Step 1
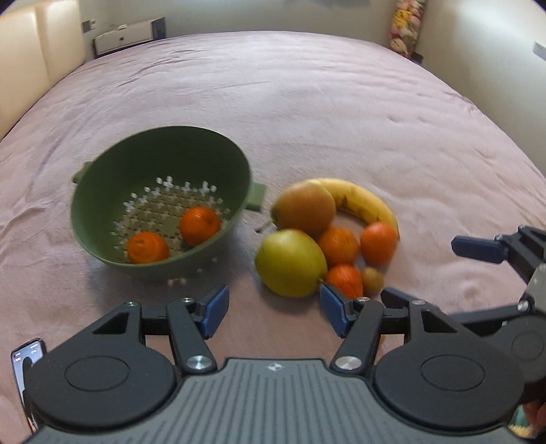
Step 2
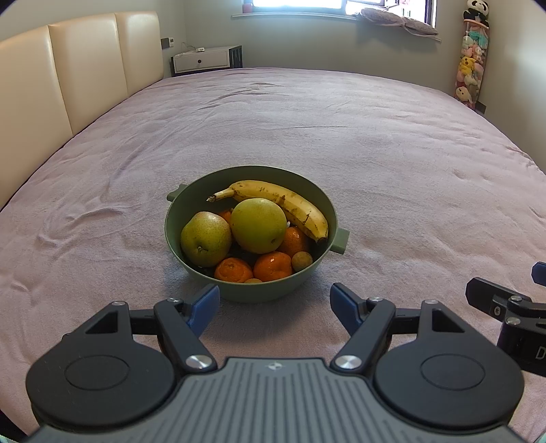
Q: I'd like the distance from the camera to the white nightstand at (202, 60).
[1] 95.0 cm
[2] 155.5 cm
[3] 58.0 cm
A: 2
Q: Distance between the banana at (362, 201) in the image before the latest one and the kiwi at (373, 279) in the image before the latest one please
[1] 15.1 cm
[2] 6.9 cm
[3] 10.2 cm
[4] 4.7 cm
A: 3
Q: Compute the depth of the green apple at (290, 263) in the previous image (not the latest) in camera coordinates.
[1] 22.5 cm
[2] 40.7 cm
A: 1
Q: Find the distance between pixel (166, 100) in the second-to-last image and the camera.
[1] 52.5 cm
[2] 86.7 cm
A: 1
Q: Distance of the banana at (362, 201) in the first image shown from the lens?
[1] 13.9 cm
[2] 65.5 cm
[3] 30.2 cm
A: 3
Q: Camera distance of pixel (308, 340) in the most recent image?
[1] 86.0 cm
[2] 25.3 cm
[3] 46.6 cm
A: 2
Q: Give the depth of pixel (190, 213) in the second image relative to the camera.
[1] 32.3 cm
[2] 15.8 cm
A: 1
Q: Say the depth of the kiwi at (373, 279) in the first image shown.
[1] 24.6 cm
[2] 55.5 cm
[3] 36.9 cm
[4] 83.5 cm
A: 1
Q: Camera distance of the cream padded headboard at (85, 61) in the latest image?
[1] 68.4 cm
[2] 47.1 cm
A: 1
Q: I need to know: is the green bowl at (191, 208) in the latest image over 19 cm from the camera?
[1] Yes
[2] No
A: 1
